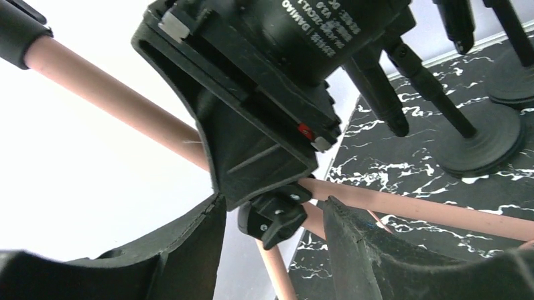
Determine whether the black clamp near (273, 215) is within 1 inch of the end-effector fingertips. No.
